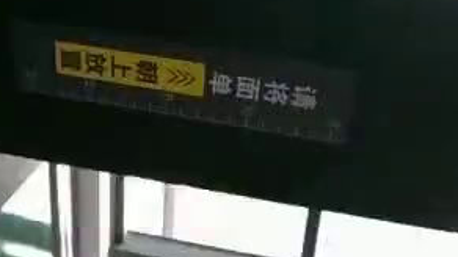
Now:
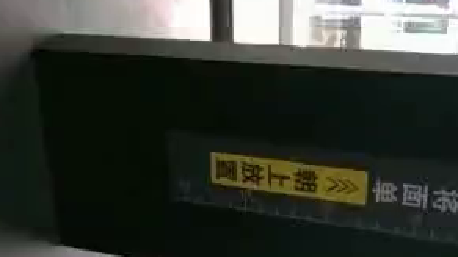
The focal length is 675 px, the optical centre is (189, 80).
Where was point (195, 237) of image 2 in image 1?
[42, 128]
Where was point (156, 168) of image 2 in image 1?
[2, 56]
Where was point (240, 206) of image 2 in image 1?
[85, 96]
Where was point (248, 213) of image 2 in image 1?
[92, 103]
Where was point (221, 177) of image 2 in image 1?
[66, 67]
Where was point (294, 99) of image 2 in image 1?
out of view
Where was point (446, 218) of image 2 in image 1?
[275, 109]
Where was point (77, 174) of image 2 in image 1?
out of view
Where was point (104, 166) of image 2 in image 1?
out of view
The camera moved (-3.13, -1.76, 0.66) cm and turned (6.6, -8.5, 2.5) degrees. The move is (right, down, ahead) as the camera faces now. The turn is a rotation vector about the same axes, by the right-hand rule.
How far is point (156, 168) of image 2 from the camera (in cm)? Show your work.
In image 1: (2, 56)
Lens distortion: small
Corrected for the turn = (2, 56) rotated by (-6.6, 8.5, -2.5) degrees = (107, 139)
Disparity in x = 107 - 156 = -49 px
Pixels from centre = 107 - 189 = -82 px
Depth = (focal length * move right - pixels from centre * move ahead) / disparity = (675 * (-3.13) - (-82) * 0.66) / (-49) = (-2112.75 - (-54.12)) / (-49) = -2058.63 / (-49) = 42.0 cm
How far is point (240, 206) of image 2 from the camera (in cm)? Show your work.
In image 1: (85, 96)
Lens distortion: small
Corrected for the turn = (85, 96) rotated by (-6.6, 8.5, -2.5) degrees = (188, 176)
Disparity in x = 188 - 240 = -52 px
Pixels from centre = 188 - 189 = -1 px
Depth = (focal length * move right - pixels from centre * move ahead) / disparity = (675 * (-3.13) - (-1) * 0.66) / (-52) = (-2112.75 - (-0.66)) / (-52) = -2112.09 / (-52) = 40.6 cm
